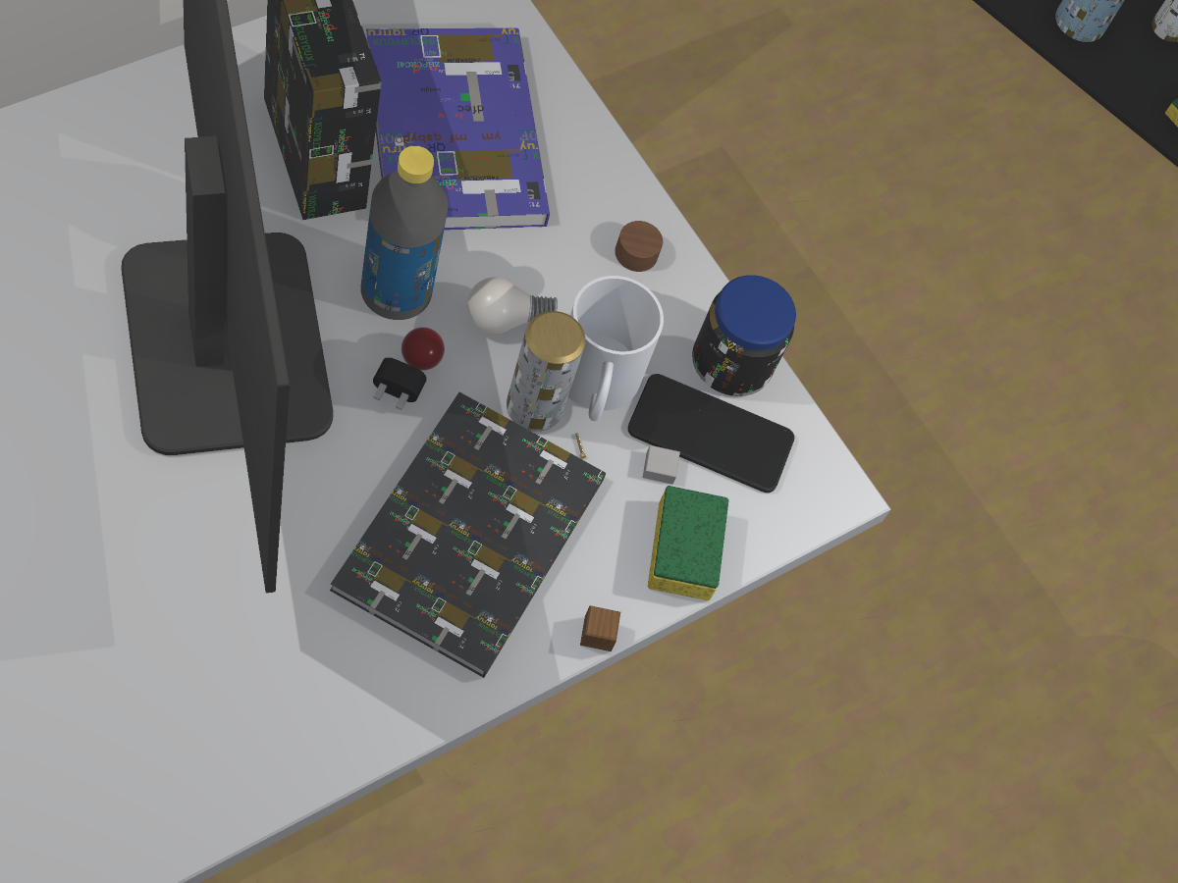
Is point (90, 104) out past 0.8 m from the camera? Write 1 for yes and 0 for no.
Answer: 1
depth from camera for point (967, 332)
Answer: about 2.97 m
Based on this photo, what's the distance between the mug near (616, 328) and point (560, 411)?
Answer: about 0.11 m
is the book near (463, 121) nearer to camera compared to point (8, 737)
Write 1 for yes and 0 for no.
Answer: 0
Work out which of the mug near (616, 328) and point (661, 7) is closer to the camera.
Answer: the mug near (616, 328)
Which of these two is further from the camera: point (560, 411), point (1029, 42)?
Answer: point (1029, 42)
